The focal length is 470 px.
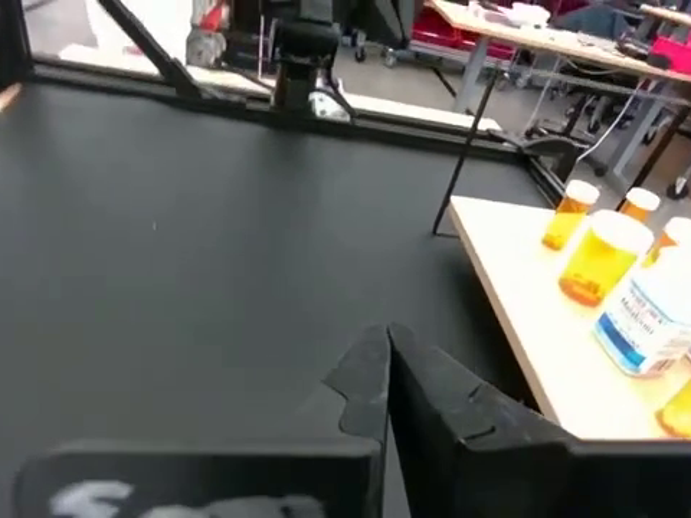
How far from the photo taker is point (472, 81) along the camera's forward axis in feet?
8.764

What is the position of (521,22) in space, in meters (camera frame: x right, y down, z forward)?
(0.948, -1.273, 2.508)

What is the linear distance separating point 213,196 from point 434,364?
16.93 inches

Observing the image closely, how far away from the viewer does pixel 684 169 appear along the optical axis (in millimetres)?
3029

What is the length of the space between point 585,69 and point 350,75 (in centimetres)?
157.4

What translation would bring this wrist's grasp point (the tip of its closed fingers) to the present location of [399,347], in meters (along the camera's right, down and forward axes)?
(0.001, -0.002, -0.020)

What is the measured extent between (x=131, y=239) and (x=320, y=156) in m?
0.274

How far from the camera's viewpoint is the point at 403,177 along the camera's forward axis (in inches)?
23.48

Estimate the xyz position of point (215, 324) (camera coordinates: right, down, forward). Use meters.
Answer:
(-0.097, 0.049, 0.345)

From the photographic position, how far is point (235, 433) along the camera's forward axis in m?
0.281

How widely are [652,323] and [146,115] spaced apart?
57.7 centimetres

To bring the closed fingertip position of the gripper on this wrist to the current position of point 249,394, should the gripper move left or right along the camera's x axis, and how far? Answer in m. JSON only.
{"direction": "left", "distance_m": 0.072}

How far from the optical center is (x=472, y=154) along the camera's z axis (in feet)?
2.303

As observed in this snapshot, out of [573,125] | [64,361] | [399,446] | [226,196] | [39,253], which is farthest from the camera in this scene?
[573,125]

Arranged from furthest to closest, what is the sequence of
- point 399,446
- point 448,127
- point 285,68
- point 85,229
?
point 448,127 → point 285,68 → point 85,229 → point 399,446

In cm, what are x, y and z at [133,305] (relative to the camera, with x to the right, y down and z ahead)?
(-15.7, 3.5, 34.2)

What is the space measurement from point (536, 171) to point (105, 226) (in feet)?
1.879

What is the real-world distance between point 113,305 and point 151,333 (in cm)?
4.0

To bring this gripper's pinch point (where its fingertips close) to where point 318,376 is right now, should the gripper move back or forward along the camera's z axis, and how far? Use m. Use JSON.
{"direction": "forward", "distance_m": 0.219}

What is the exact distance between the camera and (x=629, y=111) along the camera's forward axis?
3.415 metres

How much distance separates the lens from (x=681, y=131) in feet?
10.114

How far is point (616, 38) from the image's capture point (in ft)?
9.119

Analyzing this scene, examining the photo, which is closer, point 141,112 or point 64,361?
point 64,361

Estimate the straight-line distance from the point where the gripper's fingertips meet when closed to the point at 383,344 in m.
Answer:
0.018

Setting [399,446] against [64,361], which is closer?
[399,446]

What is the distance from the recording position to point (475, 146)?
696mm

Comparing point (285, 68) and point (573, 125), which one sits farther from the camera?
point (573, 125)
